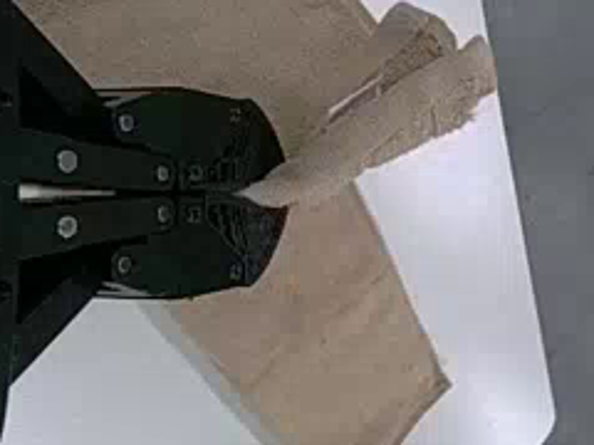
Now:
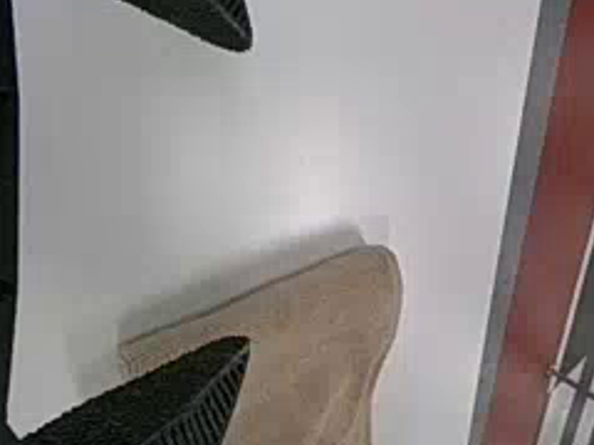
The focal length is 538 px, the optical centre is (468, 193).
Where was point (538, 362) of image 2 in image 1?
out of view
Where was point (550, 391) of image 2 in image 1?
out of view
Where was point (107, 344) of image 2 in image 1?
out of view
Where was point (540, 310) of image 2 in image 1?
out of view
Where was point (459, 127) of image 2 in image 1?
out of view
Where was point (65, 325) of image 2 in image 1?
out of view
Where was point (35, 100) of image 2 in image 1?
out of view
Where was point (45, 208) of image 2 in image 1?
out of view
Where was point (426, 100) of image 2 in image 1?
out of view
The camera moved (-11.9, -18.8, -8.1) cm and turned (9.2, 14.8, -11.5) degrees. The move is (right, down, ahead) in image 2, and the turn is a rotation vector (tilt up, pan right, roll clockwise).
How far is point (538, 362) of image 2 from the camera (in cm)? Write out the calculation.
Same point in image 1: out of view, so can't triangulate
Estimated depth ≈ 333.8 cm
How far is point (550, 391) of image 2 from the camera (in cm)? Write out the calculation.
Same point in image 1: out of view, so can't triangulate
Estimated depth ≈ 375.4 cm
